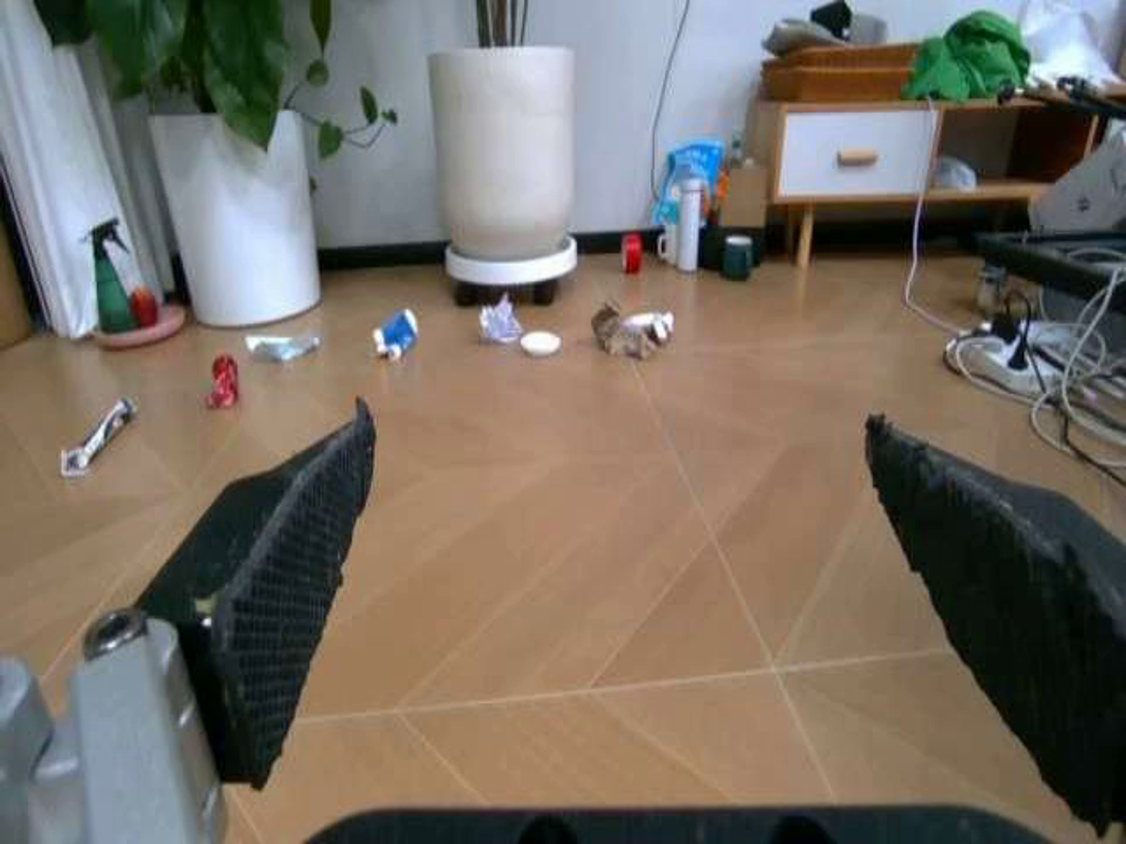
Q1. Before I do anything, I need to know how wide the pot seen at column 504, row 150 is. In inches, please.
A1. 14

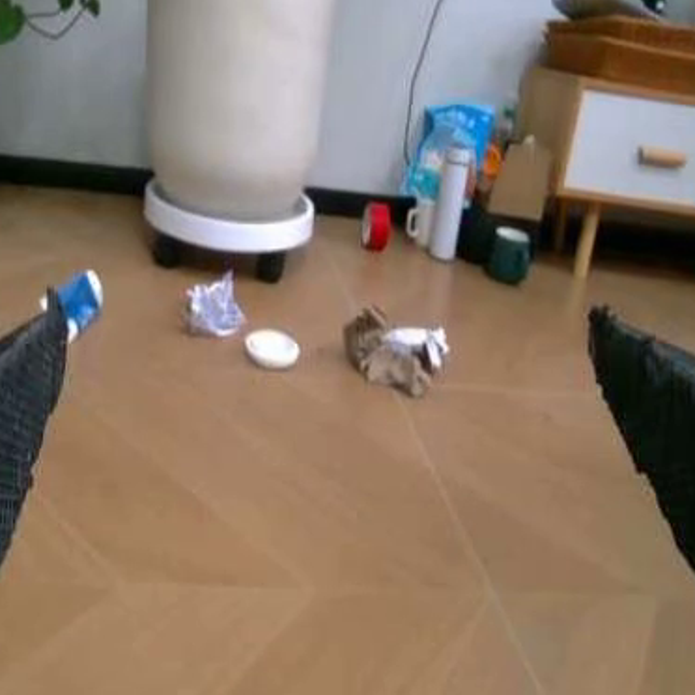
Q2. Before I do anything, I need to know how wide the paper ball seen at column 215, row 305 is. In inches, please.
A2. 4

